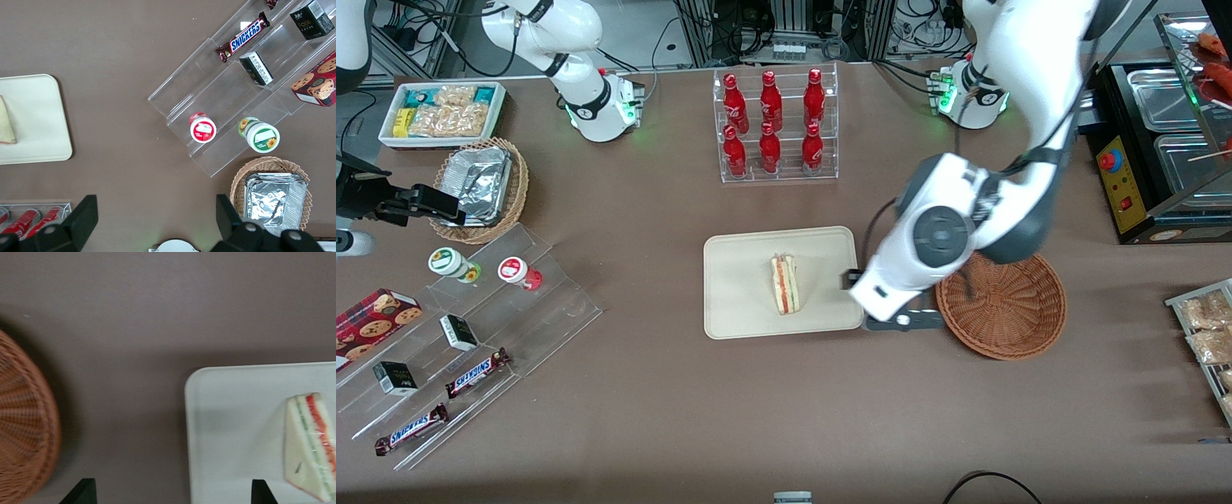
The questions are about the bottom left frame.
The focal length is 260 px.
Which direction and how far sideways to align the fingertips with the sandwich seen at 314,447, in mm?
right by 170 mm

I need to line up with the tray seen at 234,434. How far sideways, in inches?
right by 2.9 in

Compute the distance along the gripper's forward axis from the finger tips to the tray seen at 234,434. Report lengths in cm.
23.8 cm

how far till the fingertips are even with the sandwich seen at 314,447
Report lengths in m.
0.176 m

